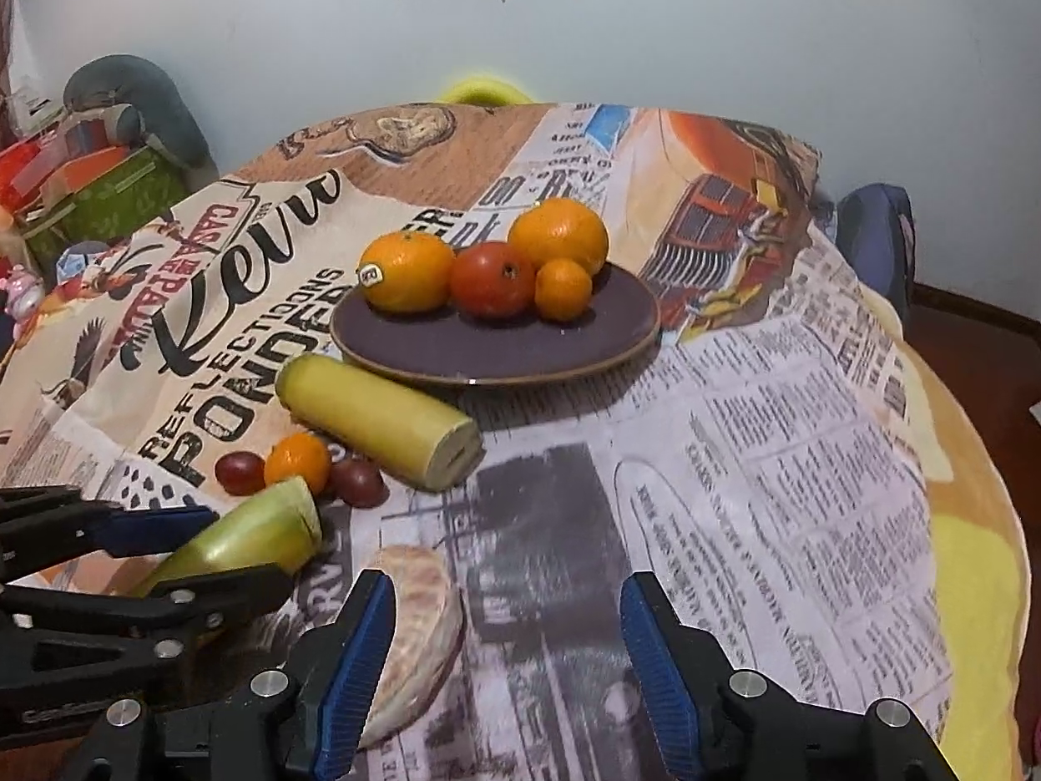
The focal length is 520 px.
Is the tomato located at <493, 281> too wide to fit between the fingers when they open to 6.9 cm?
nope
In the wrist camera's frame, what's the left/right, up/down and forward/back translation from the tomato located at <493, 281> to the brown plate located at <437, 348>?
3.2 cm left / 3.7 cm down / 1.1 cm forward
